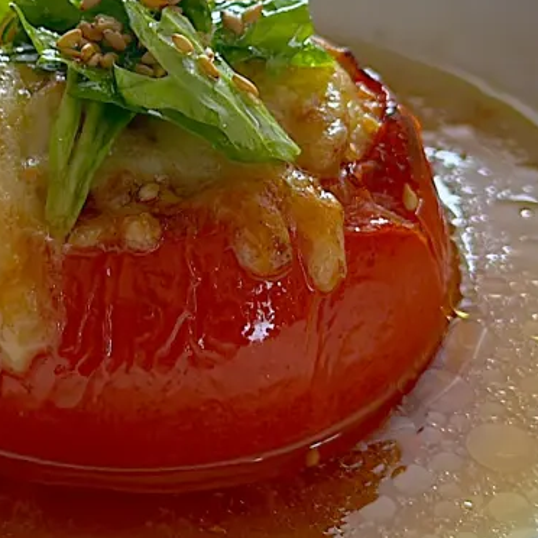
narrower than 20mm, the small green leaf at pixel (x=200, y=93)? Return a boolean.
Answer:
true
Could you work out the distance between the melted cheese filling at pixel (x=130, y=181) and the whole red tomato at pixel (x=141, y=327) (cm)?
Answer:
1.8cm
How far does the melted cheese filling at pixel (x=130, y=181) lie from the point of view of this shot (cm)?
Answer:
32.6cm
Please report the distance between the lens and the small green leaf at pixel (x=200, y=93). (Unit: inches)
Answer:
12.5in
